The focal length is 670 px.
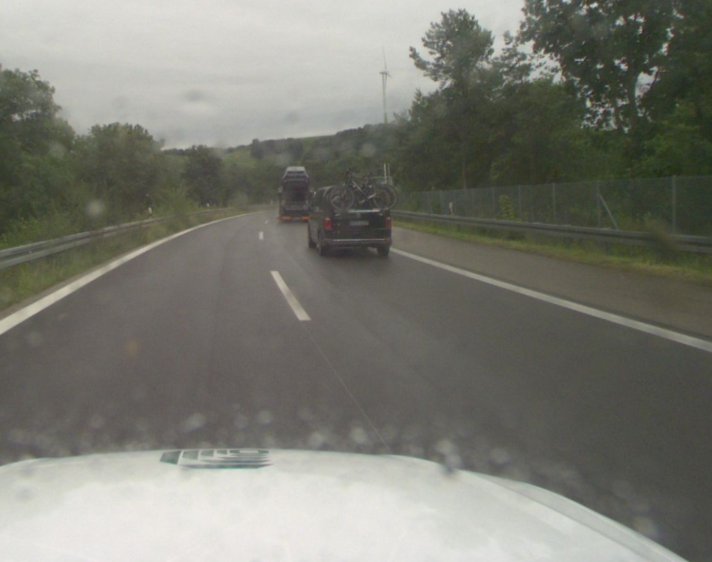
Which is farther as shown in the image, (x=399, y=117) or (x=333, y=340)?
(x=399, y=117)

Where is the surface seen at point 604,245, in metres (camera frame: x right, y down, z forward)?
(6.12, -1.01, 19.03)

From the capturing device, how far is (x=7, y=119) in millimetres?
35978

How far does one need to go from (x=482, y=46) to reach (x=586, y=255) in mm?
25151

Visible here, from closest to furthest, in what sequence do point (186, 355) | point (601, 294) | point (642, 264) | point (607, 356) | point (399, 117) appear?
point (186, 355)
point (607, 356)
point (601, 294)
point (642, 264)
point (399, 117)

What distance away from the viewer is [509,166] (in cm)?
4223

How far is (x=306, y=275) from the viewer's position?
1324 cm

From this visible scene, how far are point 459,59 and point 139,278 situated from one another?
30.0 meters

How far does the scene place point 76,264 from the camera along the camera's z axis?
13499 mm

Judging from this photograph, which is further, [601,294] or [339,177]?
[339,177]

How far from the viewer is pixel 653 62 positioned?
2624 cm

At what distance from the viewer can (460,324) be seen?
838cm

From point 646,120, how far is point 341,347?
21087 millimetres

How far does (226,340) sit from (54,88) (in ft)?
115

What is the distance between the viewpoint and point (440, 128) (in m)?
41.2

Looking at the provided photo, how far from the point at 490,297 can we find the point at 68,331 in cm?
630

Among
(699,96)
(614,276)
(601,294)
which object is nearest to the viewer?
(601,294)

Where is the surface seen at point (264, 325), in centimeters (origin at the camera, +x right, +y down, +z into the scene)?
(-115, 52, 806)

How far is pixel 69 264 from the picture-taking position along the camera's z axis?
13.3m

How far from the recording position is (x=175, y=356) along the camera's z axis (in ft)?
20.7

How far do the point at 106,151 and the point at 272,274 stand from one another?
5093 cm

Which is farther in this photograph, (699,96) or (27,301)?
(699,96)

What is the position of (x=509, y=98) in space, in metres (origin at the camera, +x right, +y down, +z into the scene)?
(8.03, -10.01, 38.38)
